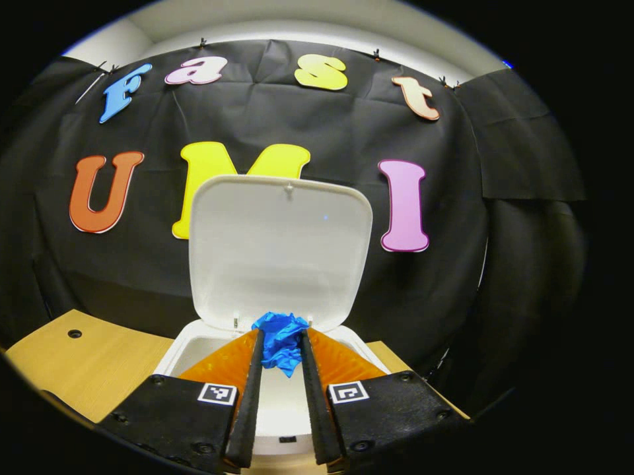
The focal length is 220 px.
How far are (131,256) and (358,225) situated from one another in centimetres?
54.6

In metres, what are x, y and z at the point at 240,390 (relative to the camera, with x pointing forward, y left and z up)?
(0.062, 0.029, -0.074)

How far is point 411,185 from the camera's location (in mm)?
560

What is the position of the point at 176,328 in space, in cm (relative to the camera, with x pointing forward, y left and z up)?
(42.0, 36.6, -27.9)

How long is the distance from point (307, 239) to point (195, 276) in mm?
123

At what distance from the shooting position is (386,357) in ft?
1.601

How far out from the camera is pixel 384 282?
568 mm

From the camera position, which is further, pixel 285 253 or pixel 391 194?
pixel 391 194

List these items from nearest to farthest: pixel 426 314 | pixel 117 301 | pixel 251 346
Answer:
pixel 251 346 → pixel 117 301 → pixel 426 314

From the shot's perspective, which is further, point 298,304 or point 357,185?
point 357,185

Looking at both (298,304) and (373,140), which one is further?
(373,140)

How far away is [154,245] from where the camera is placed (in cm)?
41.3

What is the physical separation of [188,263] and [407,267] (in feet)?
1.961

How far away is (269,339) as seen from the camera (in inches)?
5.20

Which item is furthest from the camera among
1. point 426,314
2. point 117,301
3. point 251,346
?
point 426,314

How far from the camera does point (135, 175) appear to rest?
1.274 ft

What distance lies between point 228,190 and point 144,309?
0.502 meters

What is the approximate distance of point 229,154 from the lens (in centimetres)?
46.6

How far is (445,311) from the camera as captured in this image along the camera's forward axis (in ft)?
1.832

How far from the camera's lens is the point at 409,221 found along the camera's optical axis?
561mm

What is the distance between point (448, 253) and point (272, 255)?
60.8cm

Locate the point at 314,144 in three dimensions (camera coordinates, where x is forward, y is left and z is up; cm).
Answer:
(52.6, -0.2, 28.7)

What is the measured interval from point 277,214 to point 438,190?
0.603m
